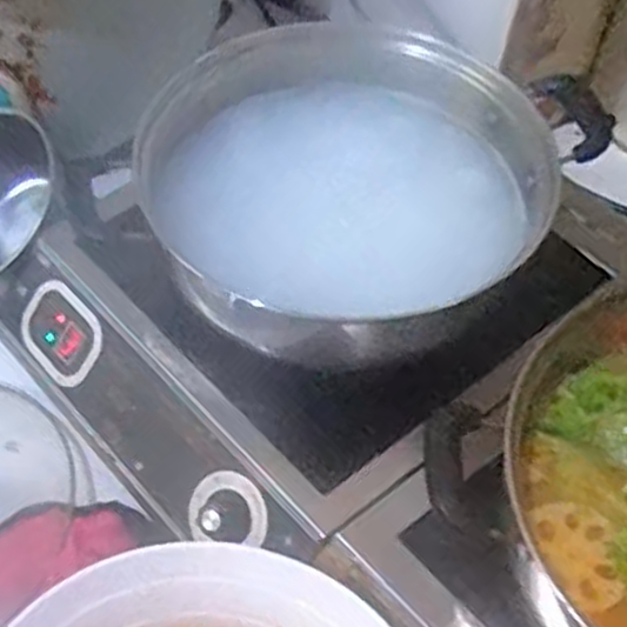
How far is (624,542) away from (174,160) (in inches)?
16.38

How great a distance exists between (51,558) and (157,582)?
121mm

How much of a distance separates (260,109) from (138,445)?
0.915ft

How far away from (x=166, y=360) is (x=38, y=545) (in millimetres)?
170

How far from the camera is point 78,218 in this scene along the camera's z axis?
716 mm

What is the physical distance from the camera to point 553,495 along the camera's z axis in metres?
0.558

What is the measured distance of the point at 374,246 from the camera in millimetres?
774

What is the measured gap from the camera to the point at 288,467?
2.028ft

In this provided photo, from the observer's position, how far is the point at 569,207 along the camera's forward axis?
67.7cm

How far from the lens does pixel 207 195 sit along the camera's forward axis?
719 mm

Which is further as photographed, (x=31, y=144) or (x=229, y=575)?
(x=31, y=144)

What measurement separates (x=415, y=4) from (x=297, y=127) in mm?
315

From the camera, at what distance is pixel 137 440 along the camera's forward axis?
0.657 meters

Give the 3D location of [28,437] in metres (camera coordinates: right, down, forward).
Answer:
(-0.239, 0.103, 0.733)

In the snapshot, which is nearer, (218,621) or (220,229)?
(218,621)

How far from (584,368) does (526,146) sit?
0.185 m

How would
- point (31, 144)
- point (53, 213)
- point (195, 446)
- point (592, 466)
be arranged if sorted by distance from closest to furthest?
point (592, 466) → point (195, 446) → point (53, 213) → point (31, 144)

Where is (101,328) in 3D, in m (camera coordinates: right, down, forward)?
(-0.164, 0.012, 0.690)

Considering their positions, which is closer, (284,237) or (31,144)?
(284,237)

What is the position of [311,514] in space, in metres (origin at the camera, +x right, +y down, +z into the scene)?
(-0.002, 0.135, 0.598)

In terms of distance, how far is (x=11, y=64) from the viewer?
79.1 centimetres

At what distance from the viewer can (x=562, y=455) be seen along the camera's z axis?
0.573 meters

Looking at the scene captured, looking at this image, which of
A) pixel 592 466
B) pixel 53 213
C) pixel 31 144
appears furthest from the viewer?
pixel 31 144
